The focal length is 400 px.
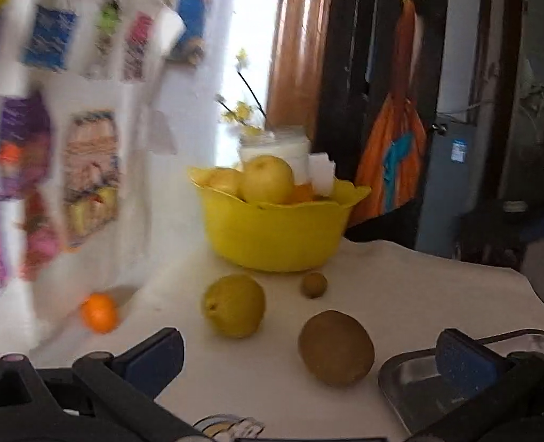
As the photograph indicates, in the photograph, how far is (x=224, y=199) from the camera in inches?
16.01

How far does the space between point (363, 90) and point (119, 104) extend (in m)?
0.640

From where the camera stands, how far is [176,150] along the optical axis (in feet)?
1.456

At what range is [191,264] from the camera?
0.456 metres

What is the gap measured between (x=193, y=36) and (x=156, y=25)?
0.109 meters

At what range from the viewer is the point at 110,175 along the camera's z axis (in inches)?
12.32

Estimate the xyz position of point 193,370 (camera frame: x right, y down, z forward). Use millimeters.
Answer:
(-61, 112, 280)

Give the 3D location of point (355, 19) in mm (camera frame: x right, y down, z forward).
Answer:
(160, -410, 716)

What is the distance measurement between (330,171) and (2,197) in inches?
15.29

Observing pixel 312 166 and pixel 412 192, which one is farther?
pixel 412 192

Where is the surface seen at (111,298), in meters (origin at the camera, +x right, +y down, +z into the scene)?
(-0.137, 0.064, 0.309)

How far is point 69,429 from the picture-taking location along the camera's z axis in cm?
5.8

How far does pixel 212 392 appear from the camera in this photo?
25.9cm

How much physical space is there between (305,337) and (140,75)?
0.266 meters

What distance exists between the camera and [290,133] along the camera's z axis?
435 millimetres

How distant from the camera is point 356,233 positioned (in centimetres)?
98.7

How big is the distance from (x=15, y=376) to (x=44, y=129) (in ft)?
0.653

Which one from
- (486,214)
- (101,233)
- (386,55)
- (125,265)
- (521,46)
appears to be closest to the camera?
(486,214)

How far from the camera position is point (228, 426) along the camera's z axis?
0.228 meters

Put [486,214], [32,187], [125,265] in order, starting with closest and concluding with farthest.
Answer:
[486,214]
[32,187]
[125,265]

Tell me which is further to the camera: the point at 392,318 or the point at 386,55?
the point at 386,55

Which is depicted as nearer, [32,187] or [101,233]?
[32,187]

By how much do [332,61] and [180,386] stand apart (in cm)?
62.2
